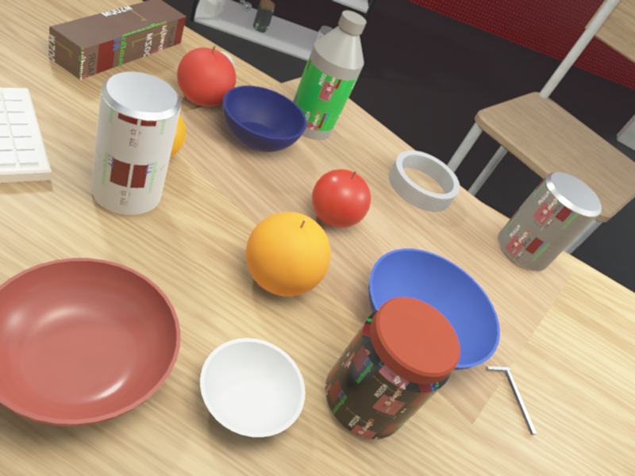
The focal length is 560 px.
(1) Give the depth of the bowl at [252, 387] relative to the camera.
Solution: 17.9 inches
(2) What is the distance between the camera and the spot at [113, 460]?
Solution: 15.2 inches
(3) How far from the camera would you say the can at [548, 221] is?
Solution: 25.7 inches
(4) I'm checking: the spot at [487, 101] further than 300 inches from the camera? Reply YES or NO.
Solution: NO
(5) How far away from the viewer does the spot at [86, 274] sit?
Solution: 17.6 inches
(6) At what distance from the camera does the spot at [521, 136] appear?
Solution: 59.2 inches
